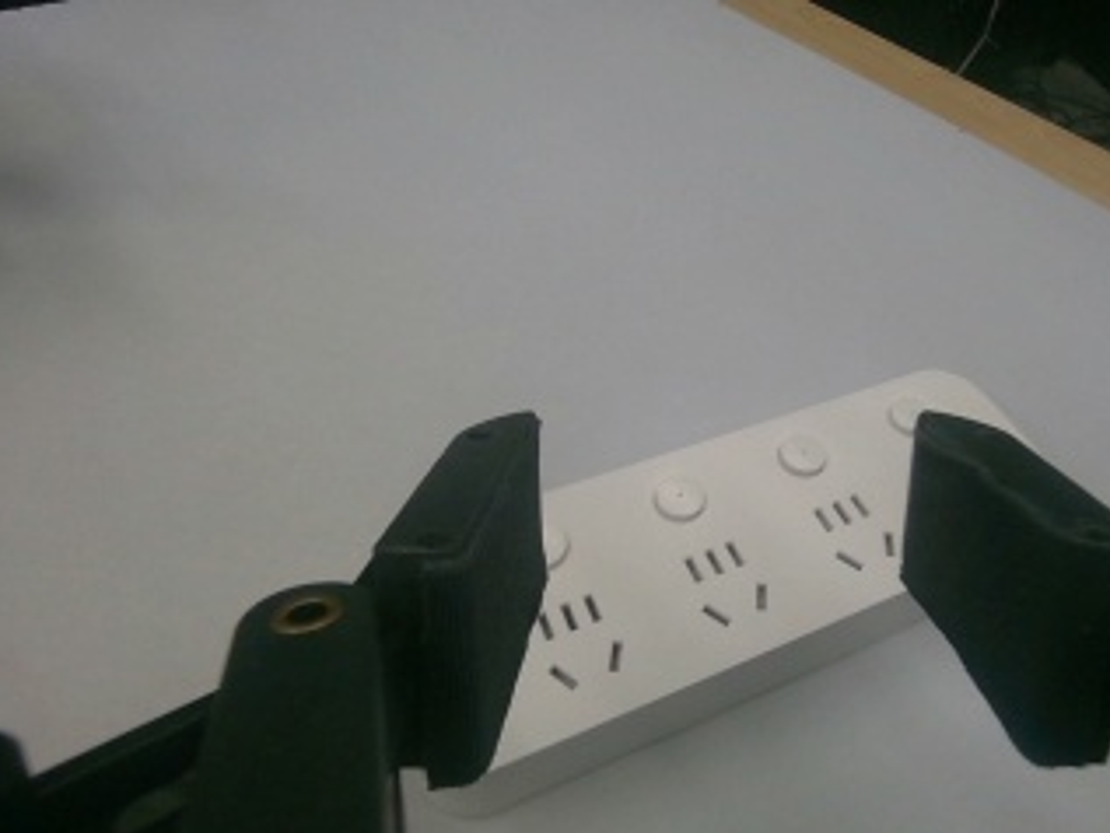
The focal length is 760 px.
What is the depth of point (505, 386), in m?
0.285
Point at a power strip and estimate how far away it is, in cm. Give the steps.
Pixel: (723, 547)
Edges: (655, 460), (758, 690)
Size in pixels = sqrt((758 - 655)^2 + (690 - 460)^2) = 252 px
Real size ≈ 7.0 cm
Distance from the camera = focal length * real size / size in pixels = 760 * 7.0 / 252 = 21.1 cm
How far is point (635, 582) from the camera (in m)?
0.201
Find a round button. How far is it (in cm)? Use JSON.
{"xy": [677, 495], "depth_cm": 21.8}
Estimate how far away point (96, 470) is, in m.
0.248
